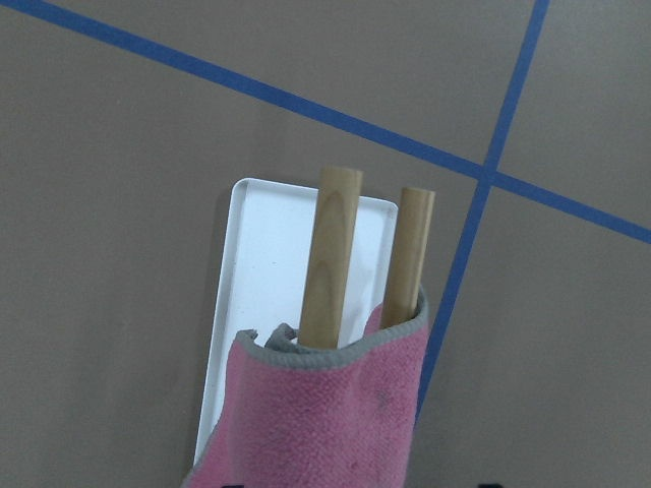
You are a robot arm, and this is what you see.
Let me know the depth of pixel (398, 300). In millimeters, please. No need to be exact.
199 millimeters.
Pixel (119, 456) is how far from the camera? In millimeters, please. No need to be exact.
Estimated at 283 millimeters.
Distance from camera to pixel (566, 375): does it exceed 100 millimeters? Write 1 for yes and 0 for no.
1
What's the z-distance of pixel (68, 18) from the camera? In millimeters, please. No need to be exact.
I'd say 258 millimeters.
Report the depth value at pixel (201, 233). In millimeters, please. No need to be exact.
It's 282 millimeters away.
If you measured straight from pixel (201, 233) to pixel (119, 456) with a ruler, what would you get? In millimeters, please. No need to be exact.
Best guess: 143 millimeters.
